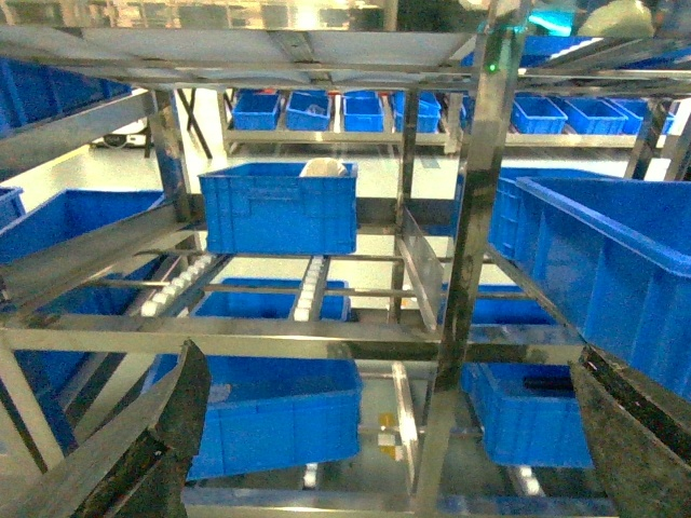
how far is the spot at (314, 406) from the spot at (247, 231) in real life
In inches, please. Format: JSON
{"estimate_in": 14.4}
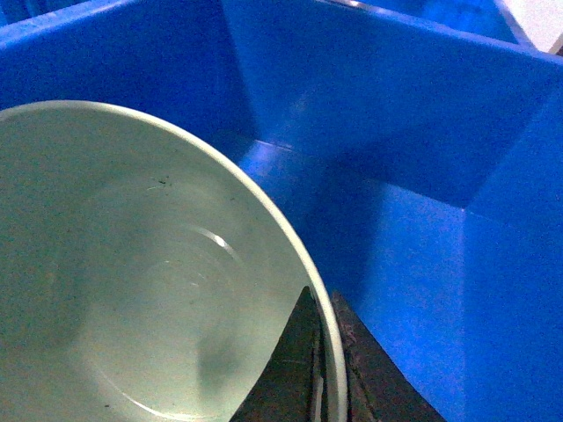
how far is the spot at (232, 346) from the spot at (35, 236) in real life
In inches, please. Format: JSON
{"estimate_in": 2.9}
